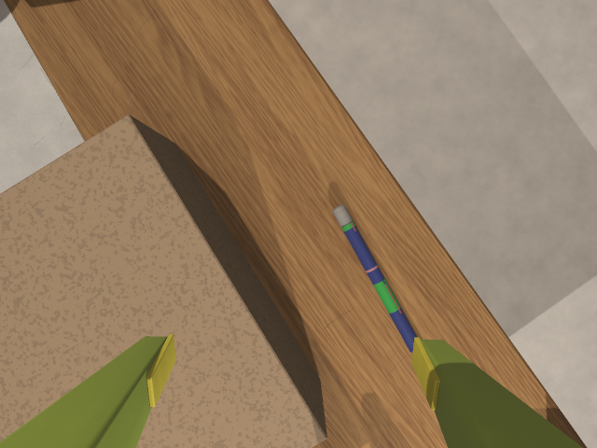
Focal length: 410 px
The depth of the box @ (133, 276) is 208 mm.
Between the spot at (103, 280) and the pen @ (375, 275), the nearer to the camera turns out to be the spot at (103, 280).
Comparing how far the spot at (307, 293) and the spot at (279, 426) are from the camera, the farther is the spot at (307, 293).
